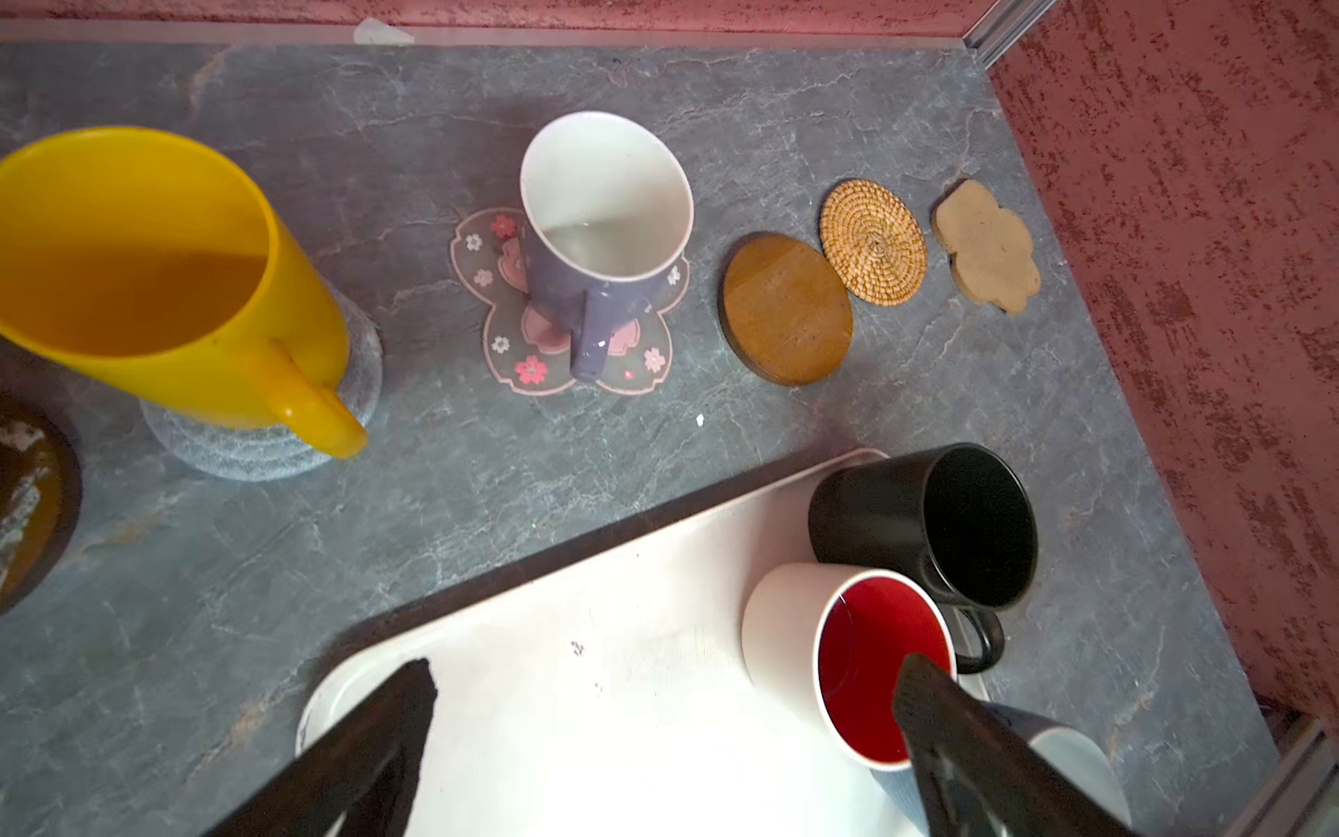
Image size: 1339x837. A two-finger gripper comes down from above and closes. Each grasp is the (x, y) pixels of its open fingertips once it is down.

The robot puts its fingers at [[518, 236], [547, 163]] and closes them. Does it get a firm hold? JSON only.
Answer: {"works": false, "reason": "too_narrow"}

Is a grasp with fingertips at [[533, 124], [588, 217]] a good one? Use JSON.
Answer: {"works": true}

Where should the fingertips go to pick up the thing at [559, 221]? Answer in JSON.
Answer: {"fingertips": [[472, 248], [578, 233]]}

